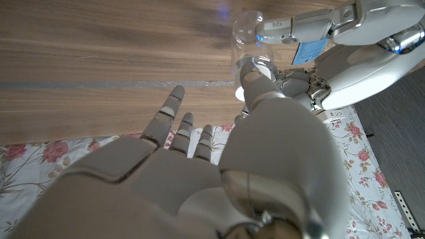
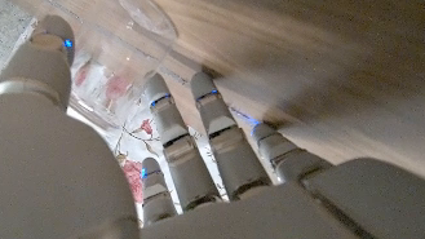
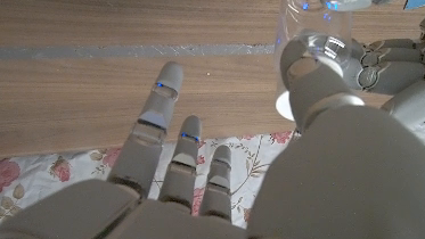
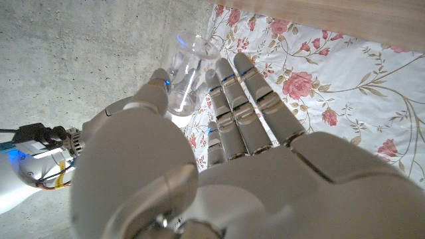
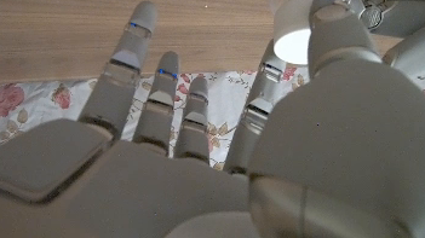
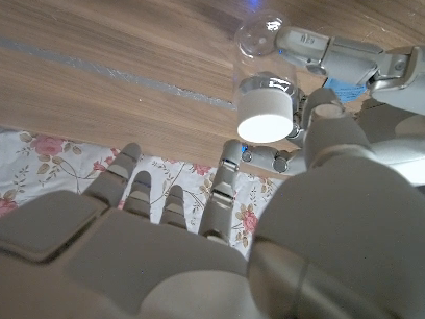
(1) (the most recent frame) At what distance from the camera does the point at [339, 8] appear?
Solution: 10.2 inches from the camera.
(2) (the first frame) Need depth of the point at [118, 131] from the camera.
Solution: I'd say 19.1 inches.
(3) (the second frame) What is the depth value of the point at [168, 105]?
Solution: Depth: 6.1 inches.
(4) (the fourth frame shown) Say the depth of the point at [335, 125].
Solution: Its depth is about 16.1 inches.
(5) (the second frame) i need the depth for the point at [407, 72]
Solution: I'd say 3.4 inches.
